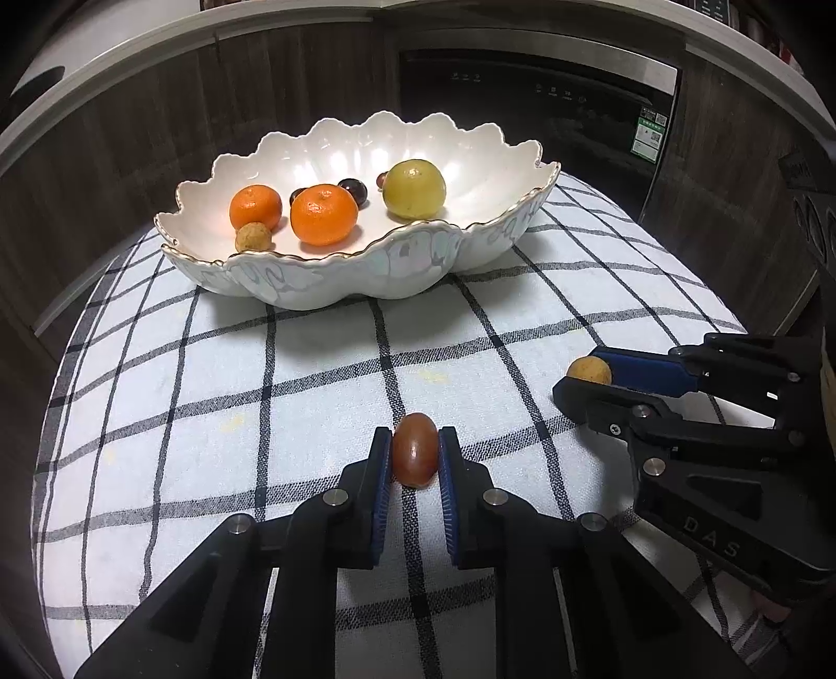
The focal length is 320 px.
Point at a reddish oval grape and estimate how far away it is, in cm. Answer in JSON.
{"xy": [416, 434], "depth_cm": 11.5}
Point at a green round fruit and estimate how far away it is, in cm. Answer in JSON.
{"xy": [413, 185], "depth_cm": 20.6}
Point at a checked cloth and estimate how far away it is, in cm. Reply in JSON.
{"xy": [196, 406], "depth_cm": 13.9}
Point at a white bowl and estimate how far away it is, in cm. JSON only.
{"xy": [497, 185], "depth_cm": 23.2}
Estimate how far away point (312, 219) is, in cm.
18.8
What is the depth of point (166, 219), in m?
0.150
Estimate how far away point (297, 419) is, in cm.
13.8
